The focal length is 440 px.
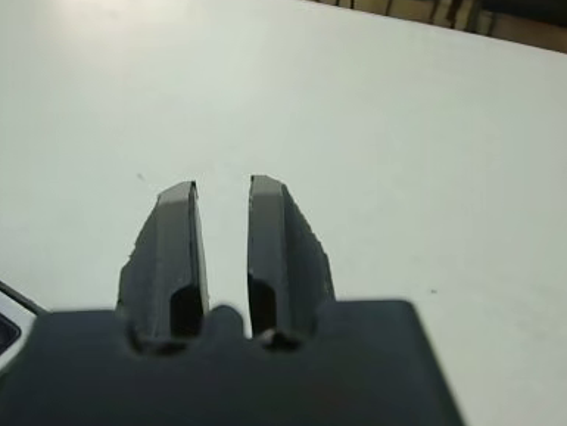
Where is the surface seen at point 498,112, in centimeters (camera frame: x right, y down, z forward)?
(17.9, -8.4, 38.8)

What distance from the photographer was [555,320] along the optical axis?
222mm

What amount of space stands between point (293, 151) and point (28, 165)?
18.0 cm

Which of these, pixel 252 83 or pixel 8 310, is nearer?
pixel 8 310

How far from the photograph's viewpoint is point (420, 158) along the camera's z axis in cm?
32.3

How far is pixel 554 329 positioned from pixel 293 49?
35.7 centimetres

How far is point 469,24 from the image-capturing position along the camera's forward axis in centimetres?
221.1

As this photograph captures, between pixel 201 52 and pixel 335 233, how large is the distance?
286 millimetres

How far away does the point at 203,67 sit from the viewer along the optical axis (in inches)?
16.44

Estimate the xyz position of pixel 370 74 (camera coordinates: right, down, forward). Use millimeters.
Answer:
(82, -133, 430)

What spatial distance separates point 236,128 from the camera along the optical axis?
0.333m

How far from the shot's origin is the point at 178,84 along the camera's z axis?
1.258 feet

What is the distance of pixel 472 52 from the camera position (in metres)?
0.487

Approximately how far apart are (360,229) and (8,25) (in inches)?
18.65

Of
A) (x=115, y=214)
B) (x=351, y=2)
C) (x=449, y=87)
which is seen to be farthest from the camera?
(x=351, y=2)

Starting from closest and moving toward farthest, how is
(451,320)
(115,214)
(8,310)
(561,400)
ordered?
(8,310) < (561,400) < (451,320) < (115,214)

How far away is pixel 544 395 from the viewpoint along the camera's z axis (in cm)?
19.0

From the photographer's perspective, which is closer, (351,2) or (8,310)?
(8,310)

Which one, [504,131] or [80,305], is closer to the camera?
[80,305]

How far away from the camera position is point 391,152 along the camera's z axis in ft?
1.072

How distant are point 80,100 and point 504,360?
338 millimetres

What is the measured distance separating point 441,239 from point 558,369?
0.271 feet

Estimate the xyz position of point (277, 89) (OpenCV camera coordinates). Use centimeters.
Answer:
(-0.6, -11.1, 39.3)
